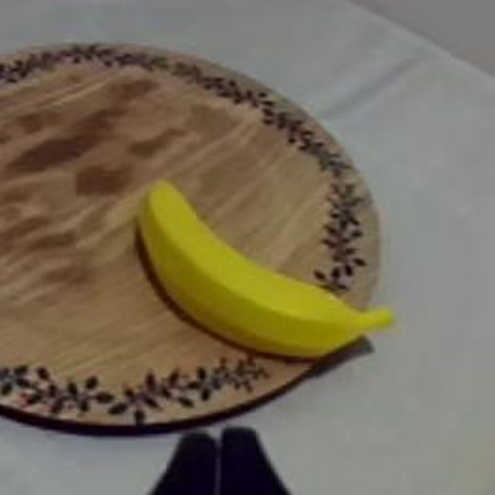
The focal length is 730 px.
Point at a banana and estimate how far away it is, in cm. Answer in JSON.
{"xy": [268, 311], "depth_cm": 32.6}
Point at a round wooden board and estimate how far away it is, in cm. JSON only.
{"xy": [14, 163], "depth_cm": 40.4}
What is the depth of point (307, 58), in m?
0.545
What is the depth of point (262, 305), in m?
0.325
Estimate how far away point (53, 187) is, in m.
0.397
